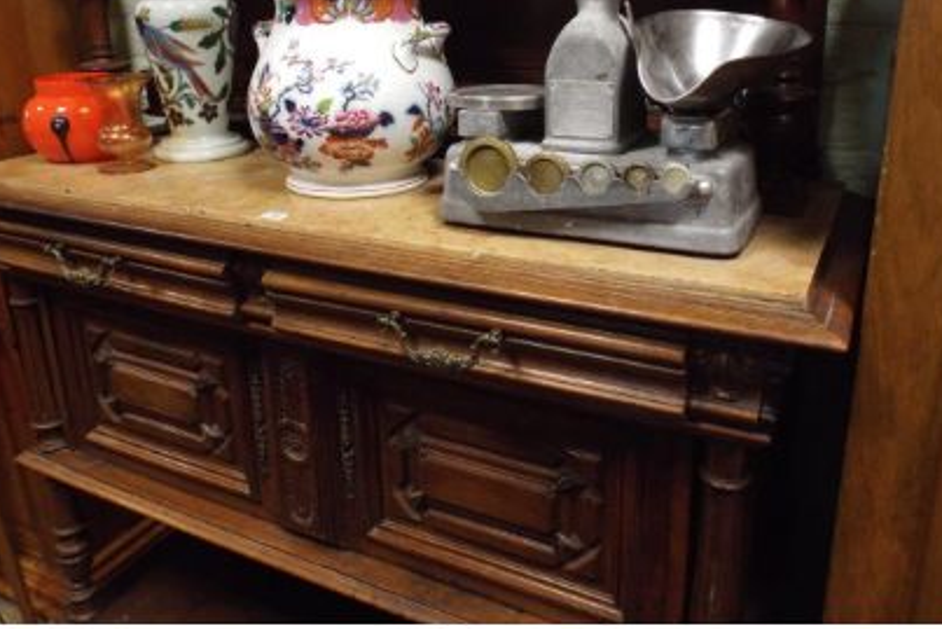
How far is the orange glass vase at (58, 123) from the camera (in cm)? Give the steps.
Endpoints: (64, 72), (64, 163)
True span: about 13.6 cm
Span in the image = 163 - 72 = 91 px
Focal length: about 810 px
Depth = focal length * true span / span in the image = 810 * 13.6 / 91 = 121.1 cm
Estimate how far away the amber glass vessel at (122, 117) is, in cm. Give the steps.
Endpoints: (119, 73), (128, 173)
True span: about 15.0 cm
Span in the image = sqrt((128 - 119)^2 + (173 - 73)^2) = 100 px
Depth = focal length * true span / span in the image = 810 * 15.0 / 100 = 121.5 cm
